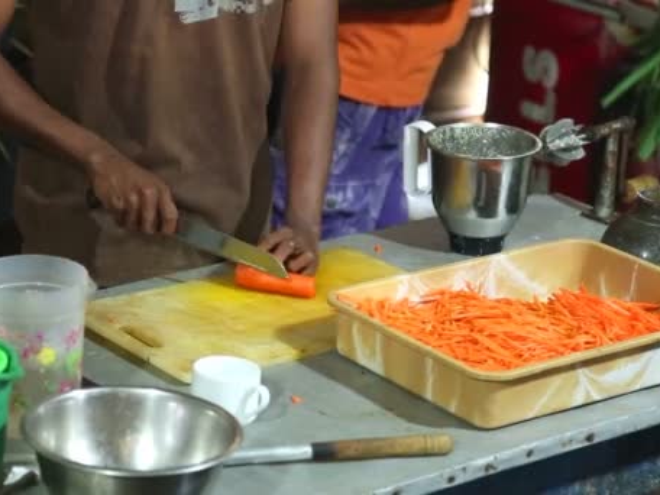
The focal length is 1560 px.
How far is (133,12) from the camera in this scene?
2946 mm

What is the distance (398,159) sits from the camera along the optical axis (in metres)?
4.28

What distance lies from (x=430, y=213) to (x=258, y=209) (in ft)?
6.47

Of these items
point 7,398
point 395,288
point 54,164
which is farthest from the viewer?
point 54,164

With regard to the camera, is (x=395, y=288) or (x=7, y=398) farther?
(x=395, y=288)

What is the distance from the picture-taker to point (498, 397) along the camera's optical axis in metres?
2.27

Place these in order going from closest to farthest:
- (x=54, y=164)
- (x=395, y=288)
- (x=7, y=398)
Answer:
(x=7, y=398)
(x=395, y=288)
(x=54, y=164)

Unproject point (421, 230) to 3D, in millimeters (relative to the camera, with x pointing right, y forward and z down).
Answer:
(187, 3180, -34)

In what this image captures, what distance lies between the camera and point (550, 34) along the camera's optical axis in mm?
4932

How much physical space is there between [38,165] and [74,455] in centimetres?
119

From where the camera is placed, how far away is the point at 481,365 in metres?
2.32

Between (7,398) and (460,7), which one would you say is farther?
(460,7)

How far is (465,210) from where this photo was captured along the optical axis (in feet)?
9.70

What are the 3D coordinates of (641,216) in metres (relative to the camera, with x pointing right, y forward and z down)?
(0.58, 2.89, -0.06)

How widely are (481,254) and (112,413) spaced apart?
3.69 feet

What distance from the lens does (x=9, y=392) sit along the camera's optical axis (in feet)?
6.73

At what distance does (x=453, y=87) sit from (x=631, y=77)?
3.58 ft

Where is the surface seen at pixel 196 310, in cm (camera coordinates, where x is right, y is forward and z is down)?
(-23, 266, 11)

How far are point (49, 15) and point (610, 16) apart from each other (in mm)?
2237

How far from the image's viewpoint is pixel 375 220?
427 cm

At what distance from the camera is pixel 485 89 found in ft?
17.6

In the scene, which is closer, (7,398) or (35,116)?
(7,398)

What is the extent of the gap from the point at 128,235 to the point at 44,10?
1.52 feet
